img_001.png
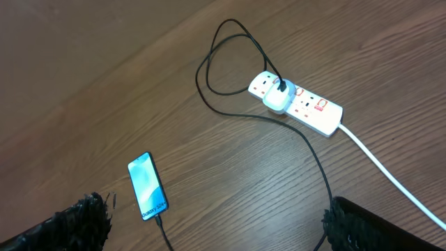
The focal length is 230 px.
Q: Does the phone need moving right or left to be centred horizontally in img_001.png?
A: Right.
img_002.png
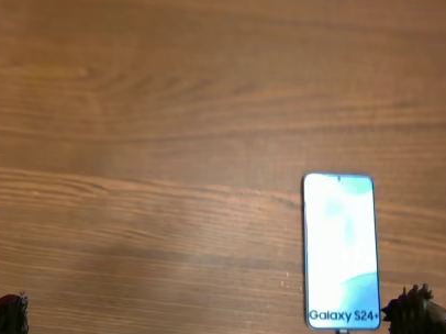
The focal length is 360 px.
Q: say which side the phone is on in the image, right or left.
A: Right.
